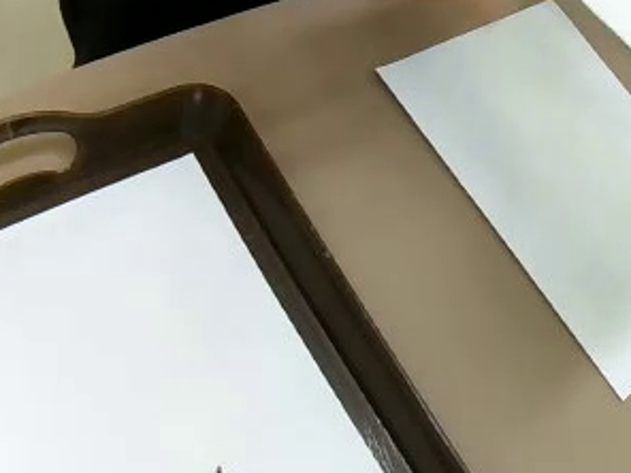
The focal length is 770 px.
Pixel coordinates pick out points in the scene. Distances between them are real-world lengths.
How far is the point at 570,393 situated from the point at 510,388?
1.79 inches

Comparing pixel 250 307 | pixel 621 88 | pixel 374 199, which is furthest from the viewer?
pixel 621 88

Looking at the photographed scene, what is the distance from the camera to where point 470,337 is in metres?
0.480

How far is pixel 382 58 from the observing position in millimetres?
560

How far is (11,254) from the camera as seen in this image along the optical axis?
42.0 centimetres

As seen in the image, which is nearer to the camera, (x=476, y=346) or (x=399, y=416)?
(x=399, y=416)

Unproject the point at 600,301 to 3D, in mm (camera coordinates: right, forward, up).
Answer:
(201, 519, -46)

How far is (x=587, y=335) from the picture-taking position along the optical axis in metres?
0.504

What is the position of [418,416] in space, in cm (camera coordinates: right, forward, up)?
(5.7, 42.3, -10.2)

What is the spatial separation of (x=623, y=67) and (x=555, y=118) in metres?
0.113

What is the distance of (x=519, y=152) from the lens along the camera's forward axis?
55.5 centimetres

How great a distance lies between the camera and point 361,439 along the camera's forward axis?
1.407 ft

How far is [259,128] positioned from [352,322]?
0.488 feet

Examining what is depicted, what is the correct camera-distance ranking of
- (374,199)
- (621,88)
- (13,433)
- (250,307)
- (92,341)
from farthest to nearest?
(621,88)
(374,199)
(250,307)
(92,341)
(13,433)

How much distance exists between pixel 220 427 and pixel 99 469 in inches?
2.81

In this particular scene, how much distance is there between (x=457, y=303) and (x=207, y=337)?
16.3cm

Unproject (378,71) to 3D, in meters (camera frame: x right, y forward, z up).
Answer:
(0.044, 0.553, 0.121)

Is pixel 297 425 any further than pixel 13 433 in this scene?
Yes

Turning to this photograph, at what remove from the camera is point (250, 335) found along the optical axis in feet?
1.443

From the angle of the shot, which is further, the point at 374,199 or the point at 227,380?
the point at 374,199

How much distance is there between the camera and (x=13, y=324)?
40.4 centimetres

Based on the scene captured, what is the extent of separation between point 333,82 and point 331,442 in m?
0.252

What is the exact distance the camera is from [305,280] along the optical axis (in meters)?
0.458
